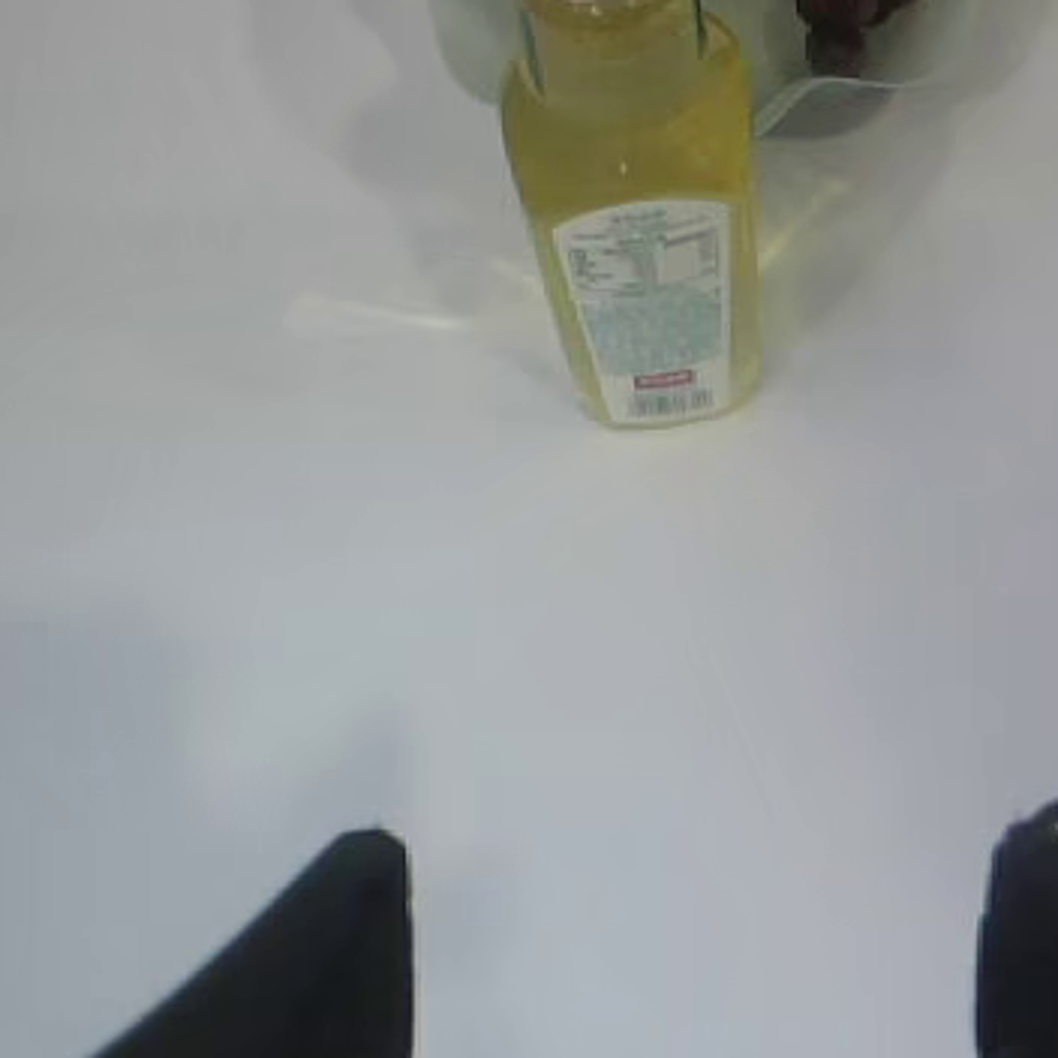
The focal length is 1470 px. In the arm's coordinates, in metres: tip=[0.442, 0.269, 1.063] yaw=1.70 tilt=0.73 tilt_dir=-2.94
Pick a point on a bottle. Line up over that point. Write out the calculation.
Bottle: at (626, 154)
Where the gripper would land: (750, 1050)
Gap right in the picture ≈ -0.025 m
Gap up in the picture ≈ 0.187 m
Picture right, in the arm's axes = (cos(yaw), sin(yaw)) = (cos(1.70), sin(1.70)) = (-0.129, 0.992)
Picture up, in the arm's axes = (-sin(yaw), cos(yaw)) = (-0.992, -0.129)
Move = gap right × picture right + gap up × picture up = -0.025 × (-0.129, 0.992) + 0.187 × (-0.992, -0.129) = (-0.182, -0.049) m
Target = tip + move = (0.442, 0.269) + (-0.182, -0.049) = (0.260, 0.220) m
Distance to move = √((-0.182)² + (-0.049)²) = 0.188 m
Lined up already (within 0.02 m)? 0.188 ≥ 0.02, so no
